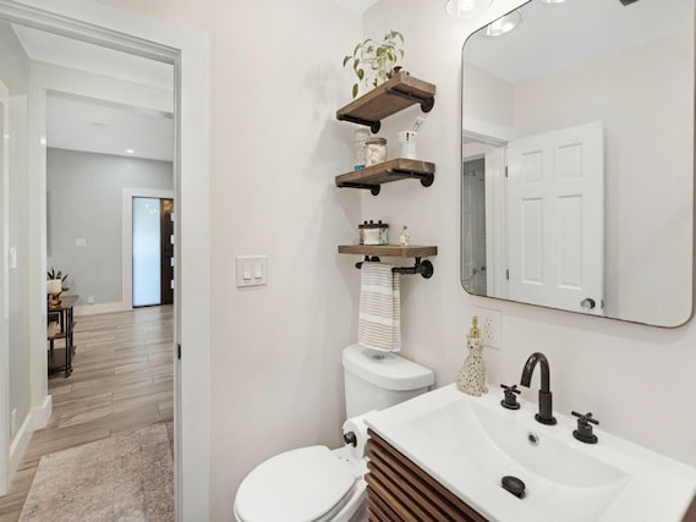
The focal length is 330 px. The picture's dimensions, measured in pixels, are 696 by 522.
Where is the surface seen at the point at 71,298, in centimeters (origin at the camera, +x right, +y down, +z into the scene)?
(-284, 39, 351)

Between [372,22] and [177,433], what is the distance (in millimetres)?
2002

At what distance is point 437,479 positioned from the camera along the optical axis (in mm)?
708

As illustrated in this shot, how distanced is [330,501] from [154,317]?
537 centimetres

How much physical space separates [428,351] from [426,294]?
238 millimetres

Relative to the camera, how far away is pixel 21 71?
2149mm

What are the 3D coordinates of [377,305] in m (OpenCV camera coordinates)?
(0.13, 0.19, 1.40)

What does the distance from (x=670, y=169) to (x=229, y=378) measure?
1.53 m

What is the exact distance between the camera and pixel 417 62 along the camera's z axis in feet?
4.57

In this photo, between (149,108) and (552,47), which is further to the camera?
(149,108)

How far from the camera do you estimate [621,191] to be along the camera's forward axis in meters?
0.79

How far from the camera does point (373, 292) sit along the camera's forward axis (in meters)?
1.42

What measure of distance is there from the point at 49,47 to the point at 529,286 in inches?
123

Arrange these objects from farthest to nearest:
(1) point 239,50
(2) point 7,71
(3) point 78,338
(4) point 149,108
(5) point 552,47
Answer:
(3) point 78,338 > (4) point 149,108 > (2) point 7,71 > (1) point 239,50 > (5) point 552,47

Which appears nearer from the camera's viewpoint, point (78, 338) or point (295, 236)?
point (295, 236)

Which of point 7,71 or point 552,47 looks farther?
point 7,71

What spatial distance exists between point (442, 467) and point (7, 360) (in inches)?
90.9

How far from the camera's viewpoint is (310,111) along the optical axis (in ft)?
5.01

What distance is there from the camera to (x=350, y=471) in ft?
3.91

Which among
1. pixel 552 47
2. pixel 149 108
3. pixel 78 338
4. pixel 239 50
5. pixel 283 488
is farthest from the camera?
pixel 78 338

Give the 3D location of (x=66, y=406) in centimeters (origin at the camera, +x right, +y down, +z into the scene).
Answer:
(-222, 115, 271)

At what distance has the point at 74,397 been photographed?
2833 millimetres

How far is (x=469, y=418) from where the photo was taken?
100cm
